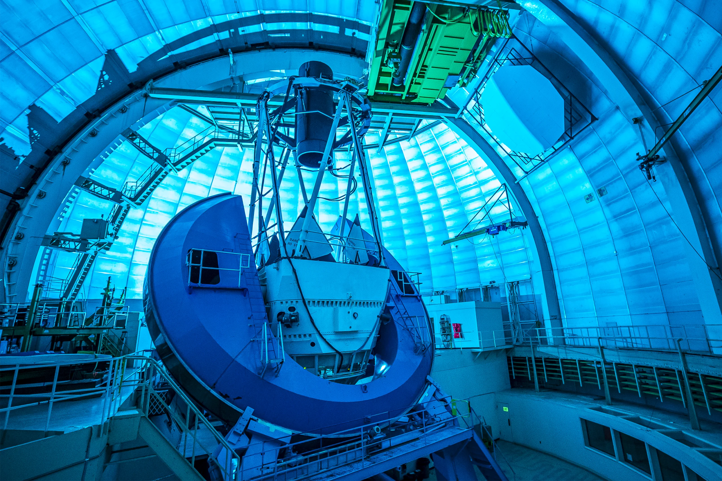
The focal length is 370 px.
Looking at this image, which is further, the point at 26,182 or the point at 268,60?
the point at 268,60

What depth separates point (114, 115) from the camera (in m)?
16.1

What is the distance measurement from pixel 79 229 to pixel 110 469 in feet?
59.6

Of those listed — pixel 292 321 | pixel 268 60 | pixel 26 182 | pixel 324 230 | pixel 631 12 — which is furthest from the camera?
pixel 324 230

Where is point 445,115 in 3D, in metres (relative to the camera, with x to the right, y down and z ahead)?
(4.54, -6.72, 19.66)

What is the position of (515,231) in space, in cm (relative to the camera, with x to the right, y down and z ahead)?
(1023, -62, 2416)

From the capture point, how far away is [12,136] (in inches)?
526

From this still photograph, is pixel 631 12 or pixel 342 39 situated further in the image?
pixel 342 39

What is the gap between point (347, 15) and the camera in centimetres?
1688

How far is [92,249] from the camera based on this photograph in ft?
56.9

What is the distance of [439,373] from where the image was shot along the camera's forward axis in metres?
17.7

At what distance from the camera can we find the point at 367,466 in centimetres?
792

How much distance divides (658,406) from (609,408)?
2.32m

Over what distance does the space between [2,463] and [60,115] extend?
49.0ft

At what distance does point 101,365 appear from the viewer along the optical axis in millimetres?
12070

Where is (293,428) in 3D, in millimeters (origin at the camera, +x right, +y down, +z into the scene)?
(-1492, 4151, 8078)

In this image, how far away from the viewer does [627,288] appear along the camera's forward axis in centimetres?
1739

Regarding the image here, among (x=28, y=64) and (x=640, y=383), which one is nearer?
(x=28, y=64)

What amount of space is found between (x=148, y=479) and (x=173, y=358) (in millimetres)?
5541

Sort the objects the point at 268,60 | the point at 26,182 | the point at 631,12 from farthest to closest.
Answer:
the point at 268,60 > the point at 26,182 > the point at 631,12

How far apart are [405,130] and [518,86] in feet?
25.5

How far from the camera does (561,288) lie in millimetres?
20875

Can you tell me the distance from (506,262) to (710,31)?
16.6 metres
